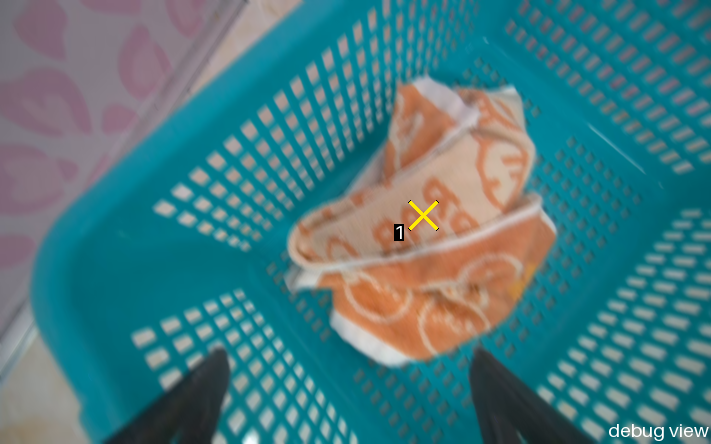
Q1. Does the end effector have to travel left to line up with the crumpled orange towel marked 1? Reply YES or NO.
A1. NO

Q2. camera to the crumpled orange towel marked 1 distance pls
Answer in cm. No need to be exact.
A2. ~15 cm

